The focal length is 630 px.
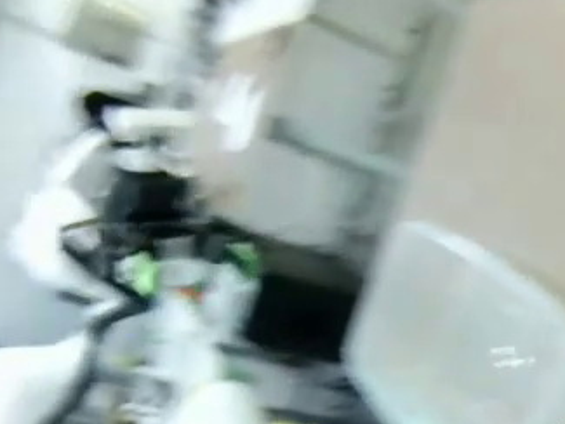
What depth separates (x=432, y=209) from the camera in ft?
3.081

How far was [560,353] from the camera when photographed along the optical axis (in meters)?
0.593

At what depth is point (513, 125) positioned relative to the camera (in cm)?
80.7

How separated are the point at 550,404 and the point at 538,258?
0.175m

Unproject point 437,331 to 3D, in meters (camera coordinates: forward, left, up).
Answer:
(0.814, -0.206, -0.158)

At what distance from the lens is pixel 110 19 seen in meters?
4.334

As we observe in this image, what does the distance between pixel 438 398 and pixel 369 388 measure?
18.7 centimetres

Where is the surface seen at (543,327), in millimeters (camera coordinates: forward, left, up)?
(631, -280, -121)

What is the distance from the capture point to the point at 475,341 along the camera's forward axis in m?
0.734

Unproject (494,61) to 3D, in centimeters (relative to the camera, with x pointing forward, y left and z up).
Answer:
(91.5, -31.7, 23.8)

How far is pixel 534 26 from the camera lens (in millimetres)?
842

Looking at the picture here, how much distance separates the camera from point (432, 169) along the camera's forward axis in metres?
0.981

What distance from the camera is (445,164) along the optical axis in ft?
3.110

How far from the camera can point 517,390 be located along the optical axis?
0.634 meters

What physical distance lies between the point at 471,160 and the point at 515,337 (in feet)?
0.986
